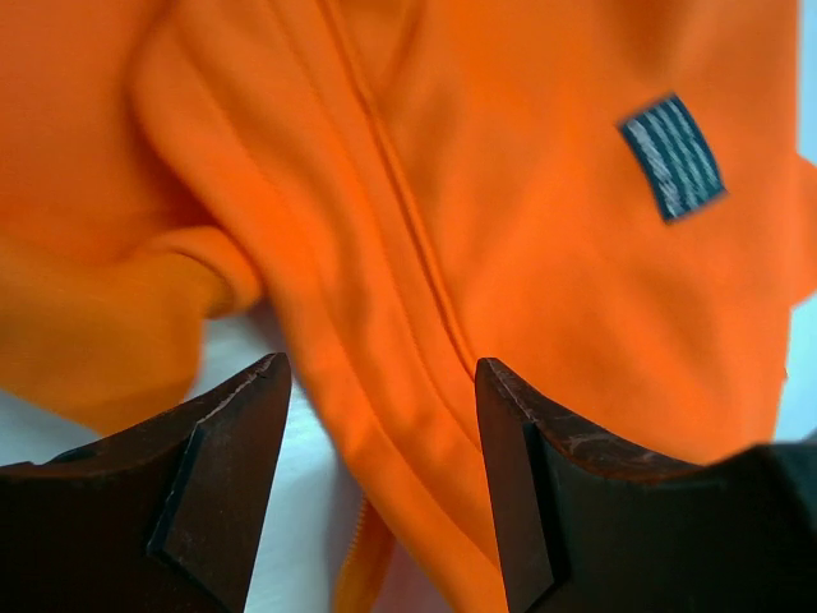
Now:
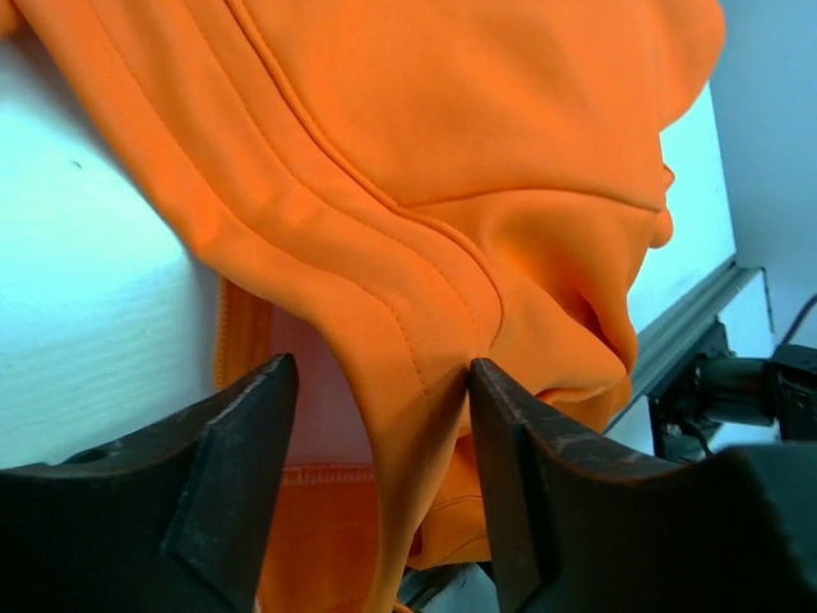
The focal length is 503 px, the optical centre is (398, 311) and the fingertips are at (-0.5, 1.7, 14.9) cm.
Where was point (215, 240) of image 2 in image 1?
[362, 450]
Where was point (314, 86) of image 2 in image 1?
[474, 319]
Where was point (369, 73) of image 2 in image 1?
[530, 312]
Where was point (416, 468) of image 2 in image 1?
out of view
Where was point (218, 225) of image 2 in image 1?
[367, 436]
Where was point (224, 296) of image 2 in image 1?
[362, 515]
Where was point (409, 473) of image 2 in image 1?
out of view
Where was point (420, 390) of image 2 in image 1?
out of view
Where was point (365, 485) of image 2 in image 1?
out of view
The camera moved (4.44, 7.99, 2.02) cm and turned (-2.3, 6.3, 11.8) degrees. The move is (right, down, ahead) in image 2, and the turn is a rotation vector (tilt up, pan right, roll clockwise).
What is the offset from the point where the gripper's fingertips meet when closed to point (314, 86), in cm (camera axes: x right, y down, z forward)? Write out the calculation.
Match in image 1: (474, 319)
Lens distortion: small
With the camera's turn undone = (474, 319) rotated by (2.3, -6.3, -11.8) degrees = (417, 289)
Disparity in y = 289 - 86 = 203 px
Pixels from centre = 289 - 311 = -22 px
Depth = (focal length * move down - pixels from centre * move ahead) / disparity = (503 * 7.99 - (-22) * 2.02) / 203 = (4018.97 - (-44.44)) / 203 = 4063.41 / 203 = 20.0 cm
Right of the camera = (x - centre x) * depth / focal length = (314 - 398) * 20.0 / 503 = -3.3 cm
Down from the camera = (y - centre y) * depth / focal length = (86 - 311) * 20.0 / 503 = -8.9 cm
From the fingertips = (right, down, depth) - fingertips = (-3.3, -8.9, 20.0) - (-0.5, 1.7, 14.9) = (-2.8, -10.6, 5.1) cm
Between the fingers? no
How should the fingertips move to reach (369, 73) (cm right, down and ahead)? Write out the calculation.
Match in image 1: (530, 312)
Lens distortion: small
With the camera's turn undone = (530, 312) rotated by (2.3, -6.3, -11.8) degrees = (468, 271)
Disparity in y = 271 - 73 = 198 px
Pixels from centre = 271 - 311 = -40 px
Depth = (focal length * move down - pixels from centre * move ahead) / disparity = (503 * 7.99 - (-40) * 2.02) / 198 = (4018.97 - (-80.8)) / 198 = 4099.77 / 198 = 20.7 cm
Right of the camera = (x - centre x) * depth / focal length = (369 - 398) * 20.7 / 503 = -1.2 cm
Down from the camera = (y - centre y) * depth / focal length = (73 - 311) * 20.7 / 503 = -9.8 cm
From the fingertips = (right, down, depth) - fingertips = (-1.2, -9.8, 20.7) - (-0.5, 1.7, 14.9) = (-0.7, -11.5, 5.8) cm
Between the fingers? no
